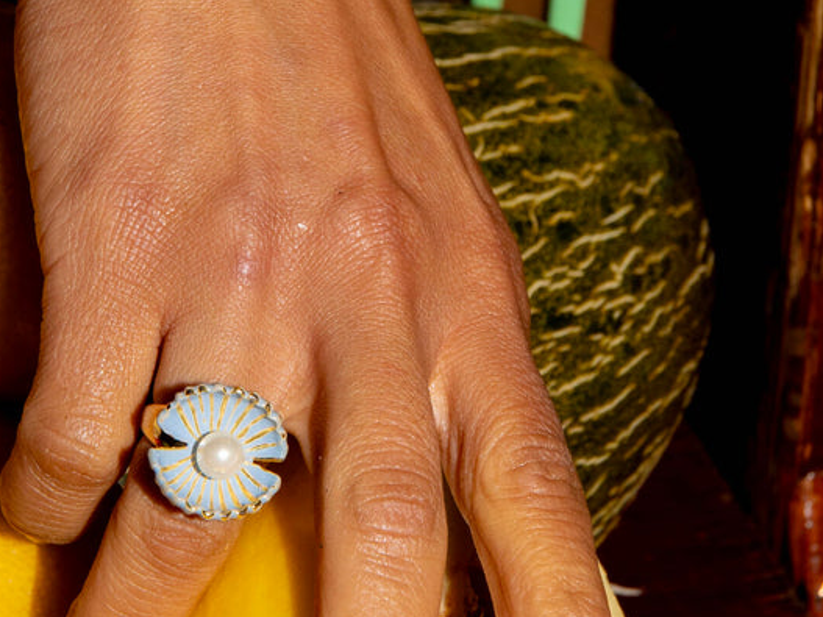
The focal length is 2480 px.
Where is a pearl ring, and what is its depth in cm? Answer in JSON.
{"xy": [216, 450], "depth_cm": 36.9}
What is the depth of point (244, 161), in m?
0.392
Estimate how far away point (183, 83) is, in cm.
39.4
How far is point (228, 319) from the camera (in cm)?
38.4
